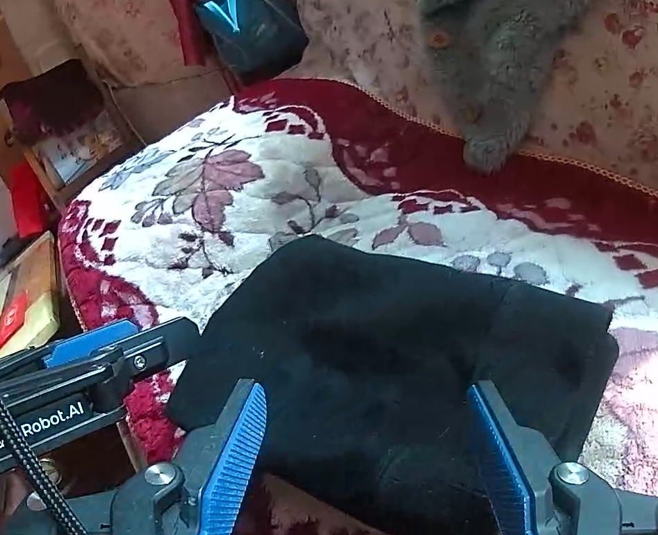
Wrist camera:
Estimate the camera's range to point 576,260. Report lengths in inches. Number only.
11.7
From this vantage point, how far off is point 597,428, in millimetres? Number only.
178
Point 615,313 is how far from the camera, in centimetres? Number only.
23.8
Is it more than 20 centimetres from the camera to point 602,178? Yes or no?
yes
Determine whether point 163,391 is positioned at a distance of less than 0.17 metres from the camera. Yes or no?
no
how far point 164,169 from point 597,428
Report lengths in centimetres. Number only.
60.1
